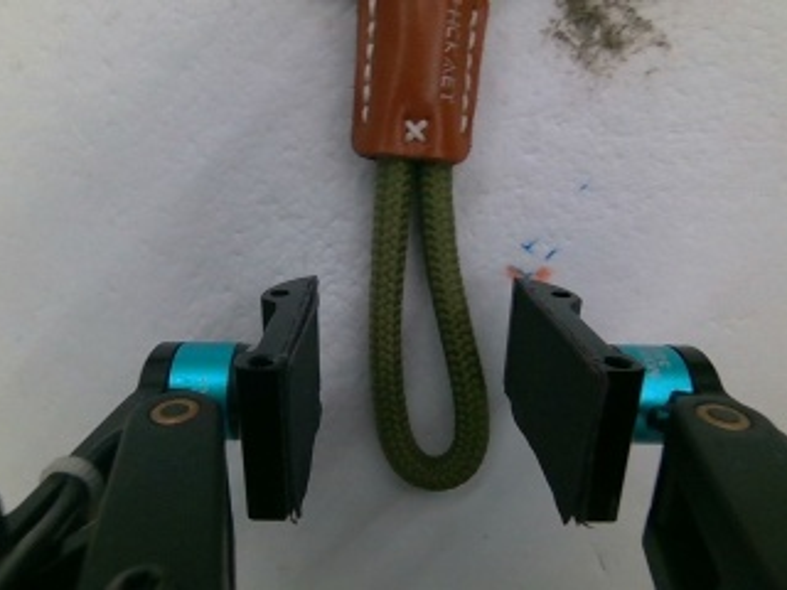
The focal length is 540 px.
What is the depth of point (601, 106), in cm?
10.8
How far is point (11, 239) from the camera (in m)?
0.115
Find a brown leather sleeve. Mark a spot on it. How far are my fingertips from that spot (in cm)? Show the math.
Where the fingertips would meet: pixel (409, 330), depth ≈ 11.4 cm
Brown leather sleeve: pixel (419, 35), depth ≈ 9.3 cm
Forward = object depth - fingertip depth = 9.3 - 11.4 = -2.1 cm
Right of the fingertips ≈ 0.0 cm
Down from the fingertips ≈ -5.3 cm
Total distance = √(forward² + right² + down²) = √((-2.1)² + 0.0² + (-5.3)²) = 5.7 cm
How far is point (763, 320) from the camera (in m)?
0.112
